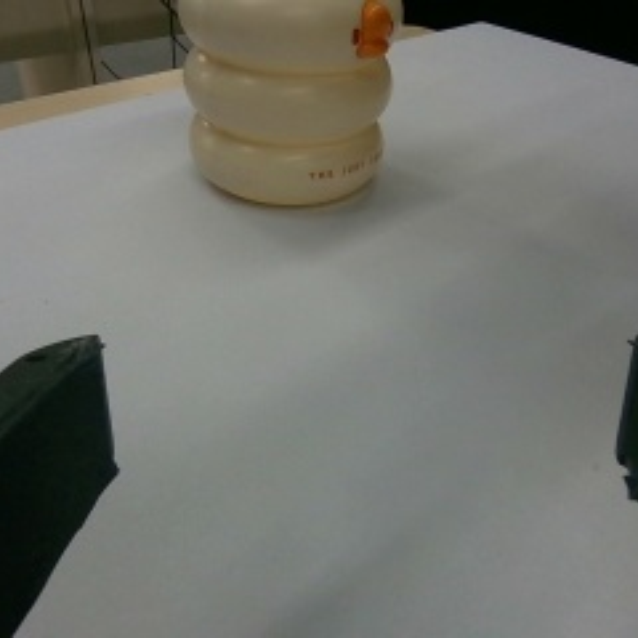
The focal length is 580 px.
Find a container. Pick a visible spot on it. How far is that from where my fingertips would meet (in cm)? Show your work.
Where the fingertips would meet: pixel (367, 357), depth ~ 11.4 cm
Container: pixel (288, 136), depth ~ 26.5 cm
Forward = object depth - fingertip depth = 26.5 - 11.4 = 15.1 cm
Right of the fingertips ~ -2.3 cm
Down from the fingertips ~ -9.1 cm
Total distance = sqrt(forward**2 + right**2 + down**2) = sqrt(15.1**2 + (-2.3)**2 + (-9.1)**2) = 17.8 cm
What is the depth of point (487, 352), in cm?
22.6
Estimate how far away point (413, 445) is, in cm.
18.9
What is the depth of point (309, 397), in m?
0.20
